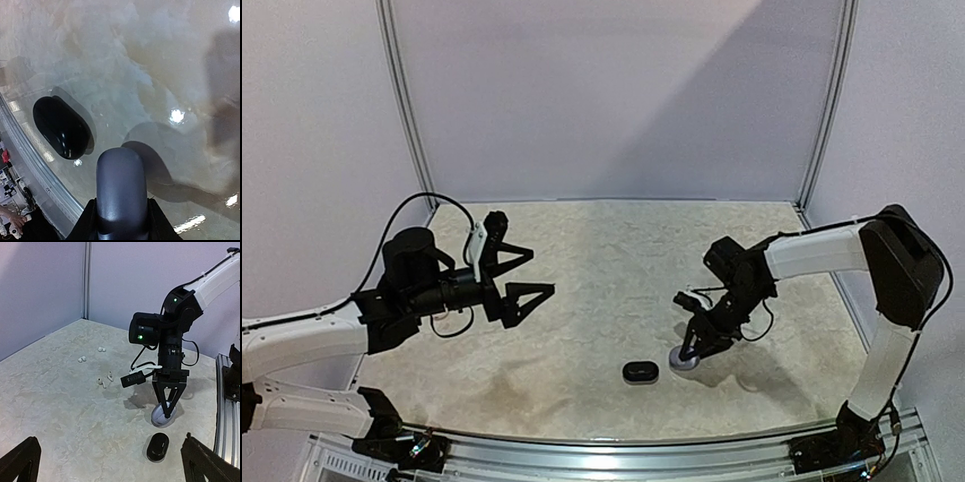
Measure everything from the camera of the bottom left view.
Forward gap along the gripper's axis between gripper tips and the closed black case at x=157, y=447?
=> About 5.6 inches along the axis.
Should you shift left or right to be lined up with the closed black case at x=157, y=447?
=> I'd say right.
